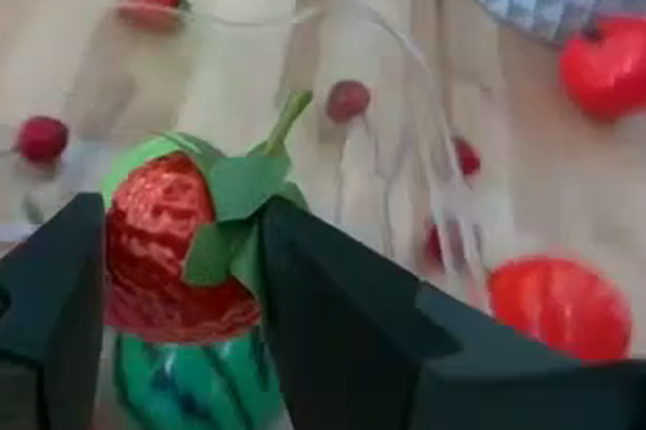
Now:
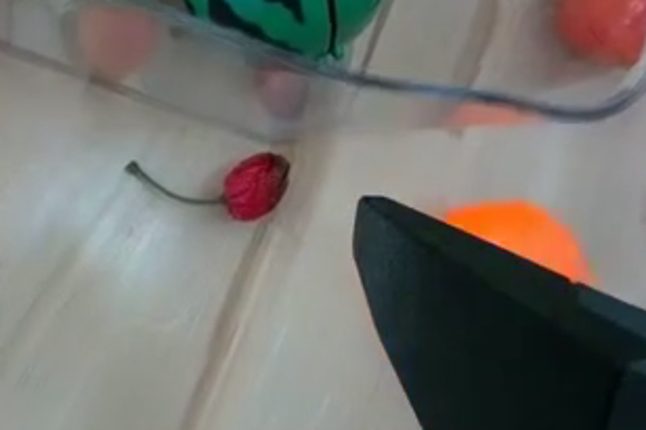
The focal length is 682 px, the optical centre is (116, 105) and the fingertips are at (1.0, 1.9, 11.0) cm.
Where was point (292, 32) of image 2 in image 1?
out of view
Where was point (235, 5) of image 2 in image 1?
[159, 426]
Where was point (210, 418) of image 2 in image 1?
out of view
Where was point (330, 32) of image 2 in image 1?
out of view
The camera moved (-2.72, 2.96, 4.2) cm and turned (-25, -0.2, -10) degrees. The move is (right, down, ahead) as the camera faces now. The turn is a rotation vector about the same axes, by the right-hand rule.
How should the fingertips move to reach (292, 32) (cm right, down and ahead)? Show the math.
In image 1: out of view, so can't triangulate
Depth by eye ≈ 18.4 cm
Right of the camera = (x - centre x) · depth / focal length = (292 - 116) · 18.4 / 682 = 4.7 cm
Down from the camera = (y - centre y) · depth / focal length = (32 - 105) · 18.4 / 682 = -2.0 cm
Offset = (right, down, depth) - fingertips = (4.7, -2.0, 18.4) - (1.0, 1.9, 11.0) = (3.7, -3.9, 7.4) cm
Between the fingers? no
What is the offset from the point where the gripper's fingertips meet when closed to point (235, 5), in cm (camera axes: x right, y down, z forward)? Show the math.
In image 1: (159, 426)
Lens distortion: small
Without the rotation = (159, 426) rotated by (25, 0.2, 10) degrees = (131, 111)
Parallax in y = 111 - 5 = 106 px
Pixels from centre = 111 - 105 = 6 px
Depth = (focal length · move down - pixels from centre · move ahead) / parallax = (682 · 2.96 - 6 · 4.2) / 106 = (2018.72 - 25.2) / 106 = 1993.52 / 106 = 18.8 cm
Right of the camera = (x - centre x) · depth / focal length = (235 - 116) · 18.8 / 682 = 3.3 cm
Down from the camera = (y - centre y) · depth / focal length = (5 - 105) · 18.8 / 682 = -2.8 cm
Offset = (right, down, depth) - fingertips = (3.3, -2.8, 18.8) - (1.0, 1.9, 11.0) = (2.3, -4.7, 7.8) cm
Between the fingers? no
